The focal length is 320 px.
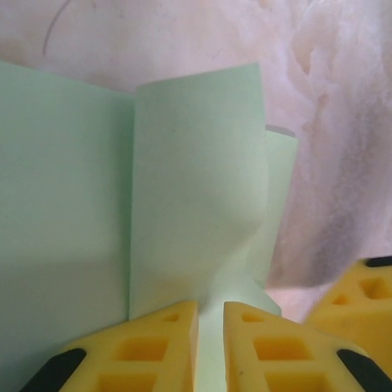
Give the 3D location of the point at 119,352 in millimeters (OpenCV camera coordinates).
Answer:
(-16, 33, 67)

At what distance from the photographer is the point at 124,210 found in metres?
0.07

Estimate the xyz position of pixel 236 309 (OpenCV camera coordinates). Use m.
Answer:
(0.011, 0.029, 0.082)

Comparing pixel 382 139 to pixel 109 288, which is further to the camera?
pixel 382 139

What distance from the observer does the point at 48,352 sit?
0.210 ft

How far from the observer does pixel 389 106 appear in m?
0.16

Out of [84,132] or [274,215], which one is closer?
[84,132]

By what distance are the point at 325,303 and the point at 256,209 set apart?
0.127 feet

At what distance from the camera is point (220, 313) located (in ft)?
0.33

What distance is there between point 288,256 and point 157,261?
0.07 meters

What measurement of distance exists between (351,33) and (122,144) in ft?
0.34

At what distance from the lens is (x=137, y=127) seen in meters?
0.06

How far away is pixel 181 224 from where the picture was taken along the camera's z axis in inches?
2.97

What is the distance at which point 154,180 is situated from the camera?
0.223 feet

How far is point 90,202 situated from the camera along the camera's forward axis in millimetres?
62

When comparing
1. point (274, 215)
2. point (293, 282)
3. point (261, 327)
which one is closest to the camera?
point (261, 327)

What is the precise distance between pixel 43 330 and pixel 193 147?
0.05 m

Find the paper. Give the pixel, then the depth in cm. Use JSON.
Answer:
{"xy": [197, 196], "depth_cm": 7.5}
